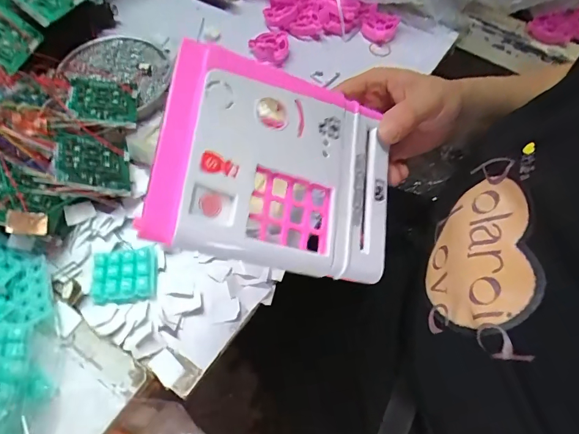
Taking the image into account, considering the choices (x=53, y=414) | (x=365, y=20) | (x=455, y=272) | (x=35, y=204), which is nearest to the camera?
(x=455, y=272)

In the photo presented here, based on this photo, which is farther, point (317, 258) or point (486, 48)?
point (486, 48)

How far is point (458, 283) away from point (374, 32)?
42.6 centimetres

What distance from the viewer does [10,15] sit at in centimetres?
43.6

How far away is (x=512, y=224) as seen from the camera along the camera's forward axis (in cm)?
24.4

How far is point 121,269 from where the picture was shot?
364mm

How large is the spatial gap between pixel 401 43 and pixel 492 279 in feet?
1.49

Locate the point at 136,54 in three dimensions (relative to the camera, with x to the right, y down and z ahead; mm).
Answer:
(-200, -212, 512)

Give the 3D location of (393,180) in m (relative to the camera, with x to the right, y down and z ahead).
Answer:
(0.077, -0.027, 0.299)

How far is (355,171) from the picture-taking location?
277mm

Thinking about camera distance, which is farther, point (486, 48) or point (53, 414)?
point (486, 48)

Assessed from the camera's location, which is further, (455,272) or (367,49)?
(367,49)

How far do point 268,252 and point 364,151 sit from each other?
106 mm

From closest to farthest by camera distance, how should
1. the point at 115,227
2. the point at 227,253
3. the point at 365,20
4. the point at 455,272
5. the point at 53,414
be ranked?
1. the point at 227,253
2. the point at 455,272
3. the point at 53,414
4. the point at 115,227
5. the point at 365,20

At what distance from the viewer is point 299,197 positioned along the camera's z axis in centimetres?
25.7

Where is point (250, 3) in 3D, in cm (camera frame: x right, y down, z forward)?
(-6.0, -33.1, 61.8)

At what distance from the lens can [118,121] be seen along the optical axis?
0.43 metres

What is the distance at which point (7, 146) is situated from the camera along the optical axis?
0.36m

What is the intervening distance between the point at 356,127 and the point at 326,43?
332mm

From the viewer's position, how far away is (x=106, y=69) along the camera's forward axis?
0.49 metres

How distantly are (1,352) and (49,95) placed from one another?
263 millimetres

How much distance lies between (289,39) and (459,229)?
38.5 cm
